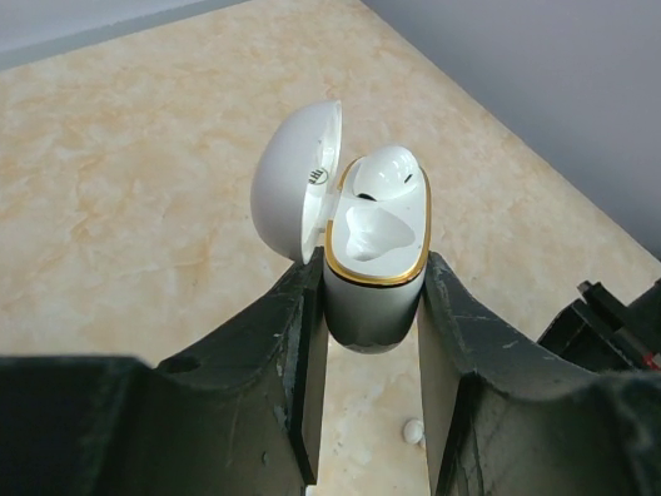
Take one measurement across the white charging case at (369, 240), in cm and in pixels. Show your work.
Real size ≈ 5.2 cm
Endpoints: (283, 122), (416, 305)
Size in pixels = √((416 - 283)² + (305 - 122)²) = 226 px
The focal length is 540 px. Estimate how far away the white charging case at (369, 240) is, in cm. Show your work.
Depth = focal length · real size / size in pixels = 540 · 5.2 / 226 = 12.4 cm
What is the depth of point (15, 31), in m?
0.51
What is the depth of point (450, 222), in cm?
64.4
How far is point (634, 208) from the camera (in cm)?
86.8
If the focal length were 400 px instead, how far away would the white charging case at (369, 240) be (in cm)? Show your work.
Depth = focal length · real size / size in pixels = 400 · 5.2 / 226 = 9.2 cm
